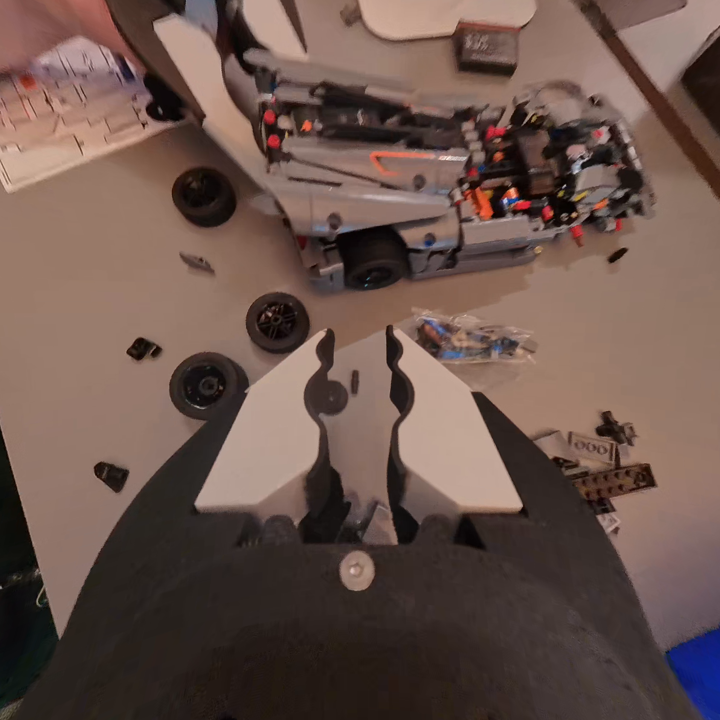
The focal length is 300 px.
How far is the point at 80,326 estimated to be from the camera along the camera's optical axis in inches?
8.52

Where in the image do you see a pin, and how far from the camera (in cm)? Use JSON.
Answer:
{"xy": [354, 380], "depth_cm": 21.4}

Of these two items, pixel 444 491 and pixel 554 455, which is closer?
pixel 444 491

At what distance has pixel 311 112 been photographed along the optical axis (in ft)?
0.55

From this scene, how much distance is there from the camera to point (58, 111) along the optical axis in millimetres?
248

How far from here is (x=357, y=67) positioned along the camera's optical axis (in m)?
0.27

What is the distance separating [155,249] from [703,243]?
446 mm

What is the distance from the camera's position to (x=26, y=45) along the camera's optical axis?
8.97 inches

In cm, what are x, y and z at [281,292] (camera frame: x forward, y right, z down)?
(21.4, -5.6, -4.8)

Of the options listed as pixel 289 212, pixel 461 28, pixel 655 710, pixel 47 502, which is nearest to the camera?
pixel 655 710

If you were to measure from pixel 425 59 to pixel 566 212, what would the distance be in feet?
0.66

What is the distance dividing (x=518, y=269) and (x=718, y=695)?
0.27 meters

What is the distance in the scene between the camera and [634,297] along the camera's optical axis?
0.24 meters

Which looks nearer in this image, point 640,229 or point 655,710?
point 655,710

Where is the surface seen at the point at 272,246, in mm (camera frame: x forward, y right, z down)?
(236, -68, -89)

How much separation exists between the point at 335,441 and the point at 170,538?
157 mm

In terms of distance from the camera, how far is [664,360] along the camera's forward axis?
23.4cm

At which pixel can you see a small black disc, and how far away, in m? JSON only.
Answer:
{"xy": [329, 396], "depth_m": 0.213}

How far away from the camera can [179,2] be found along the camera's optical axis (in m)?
0.16
